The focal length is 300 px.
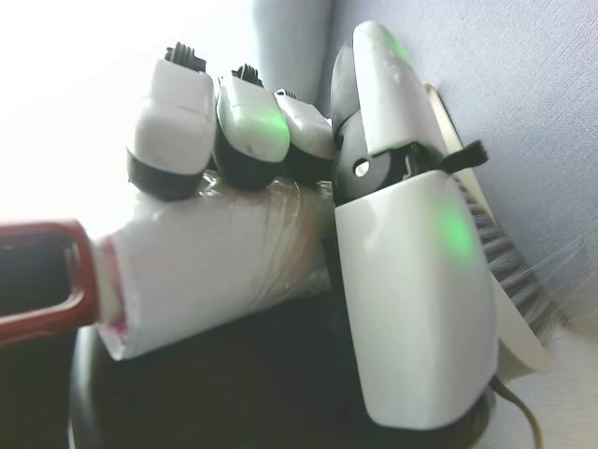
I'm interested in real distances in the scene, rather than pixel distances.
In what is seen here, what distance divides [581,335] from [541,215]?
0.229 feet

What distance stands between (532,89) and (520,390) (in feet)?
0.648

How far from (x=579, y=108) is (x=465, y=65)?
0.254 feet

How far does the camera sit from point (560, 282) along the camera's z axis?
0.534ft

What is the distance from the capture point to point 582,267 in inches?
5.91

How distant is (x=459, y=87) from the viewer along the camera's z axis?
0.197 meters

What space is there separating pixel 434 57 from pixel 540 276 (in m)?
0.163

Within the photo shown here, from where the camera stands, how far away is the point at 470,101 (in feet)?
0.631

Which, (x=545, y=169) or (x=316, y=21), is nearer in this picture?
(x=545, y=169)

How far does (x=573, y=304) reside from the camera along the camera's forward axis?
157 millimetres

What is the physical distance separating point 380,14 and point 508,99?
5.44 inches

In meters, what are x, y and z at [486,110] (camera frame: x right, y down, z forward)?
(0.118, -0.083, 0.184)

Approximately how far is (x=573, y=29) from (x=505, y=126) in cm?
5.4

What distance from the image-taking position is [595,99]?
130mm

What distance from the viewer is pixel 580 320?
155mm

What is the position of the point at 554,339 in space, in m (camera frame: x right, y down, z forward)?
(0.148, 0.057, 0.165)

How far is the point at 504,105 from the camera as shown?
0.566 feet

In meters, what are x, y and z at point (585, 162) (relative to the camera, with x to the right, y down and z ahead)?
(0.142, -0.039, 0.140)

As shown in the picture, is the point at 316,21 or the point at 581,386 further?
the point at 316,21

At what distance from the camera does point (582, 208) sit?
0.477ft
